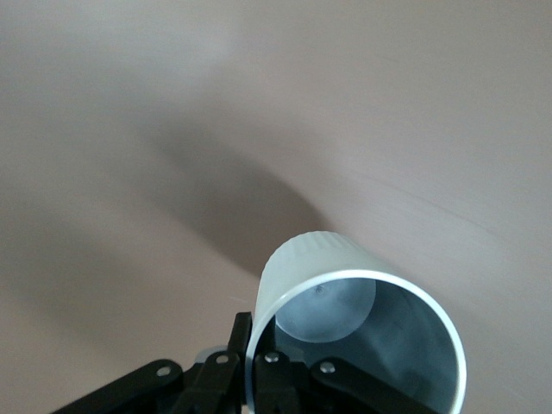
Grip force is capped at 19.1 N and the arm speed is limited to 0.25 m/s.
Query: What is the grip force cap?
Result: The grip force cap is 19.1 N.
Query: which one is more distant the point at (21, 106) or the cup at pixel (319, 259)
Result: The point at (21, 106)
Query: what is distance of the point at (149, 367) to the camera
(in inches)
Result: About 4.3 inches
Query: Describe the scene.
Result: A pale, whitish cup is at the lower right, with its open end facing the camera. Black gripper fingers with silver screws reach in from the bottom edge. The background is a plain, light beige surface with a soft shadow on it.
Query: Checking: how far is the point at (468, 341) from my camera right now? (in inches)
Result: About 10.7 inches
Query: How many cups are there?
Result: There is one cup.
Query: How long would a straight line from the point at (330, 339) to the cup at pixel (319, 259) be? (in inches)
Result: About 3.5 inches
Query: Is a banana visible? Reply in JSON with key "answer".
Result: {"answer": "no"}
